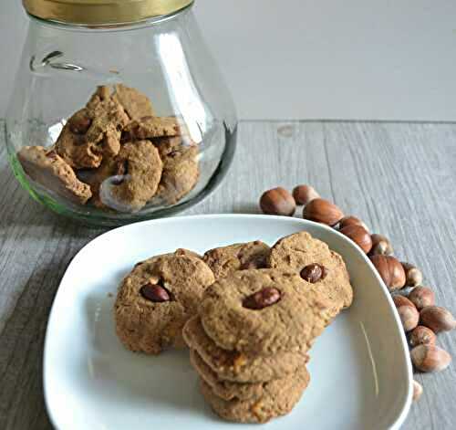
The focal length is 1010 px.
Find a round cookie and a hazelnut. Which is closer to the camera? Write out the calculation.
Round cookie: pixel (266, 321), depth ≈ 41.4 cm
Hazelnut: pixel (323, 212), depth ≈ 57.9 cm
Compare the depths: 41.4 < 57.9
Closer: round cookie
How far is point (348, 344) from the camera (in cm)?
48.2
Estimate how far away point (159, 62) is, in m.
0.545
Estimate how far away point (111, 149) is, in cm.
53.0
